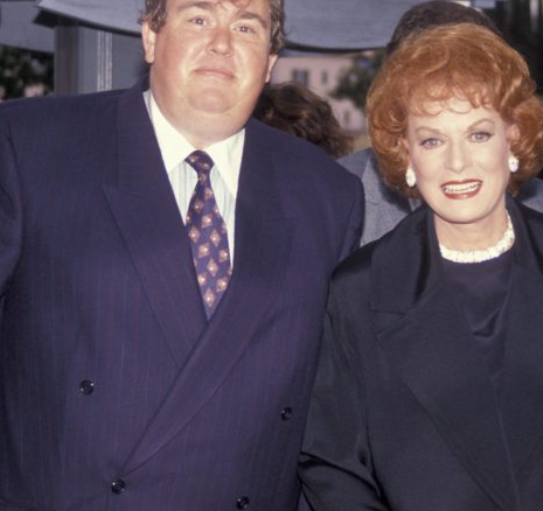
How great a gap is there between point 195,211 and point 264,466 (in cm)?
65

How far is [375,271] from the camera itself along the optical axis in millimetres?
3145

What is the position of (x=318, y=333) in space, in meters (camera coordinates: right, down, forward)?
(0.12, 0.20, 3.10)

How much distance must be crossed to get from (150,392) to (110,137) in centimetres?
68

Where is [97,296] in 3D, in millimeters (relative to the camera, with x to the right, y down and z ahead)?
(-407, 97, 2874)

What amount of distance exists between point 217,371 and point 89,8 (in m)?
1.87

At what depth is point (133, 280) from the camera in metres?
2.90

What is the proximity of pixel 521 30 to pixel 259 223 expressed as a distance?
180 feet

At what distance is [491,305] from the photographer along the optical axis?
310 cm

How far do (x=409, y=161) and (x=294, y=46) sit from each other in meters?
1.94

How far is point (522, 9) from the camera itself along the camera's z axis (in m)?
56.9

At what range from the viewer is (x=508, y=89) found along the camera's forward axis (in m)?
3.03

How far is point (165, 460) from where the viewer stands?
2882mm

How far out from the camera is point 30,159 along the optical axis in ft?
9.86

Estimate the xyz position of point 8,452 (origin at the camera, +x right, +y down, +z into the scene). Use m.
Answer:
(-0.64, 0.48, 3.00)

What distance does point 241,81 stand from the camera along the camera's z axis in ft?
10.3

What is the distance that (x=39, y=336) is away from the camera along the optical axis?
2.91m

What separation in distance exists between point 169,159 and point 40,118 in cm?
34
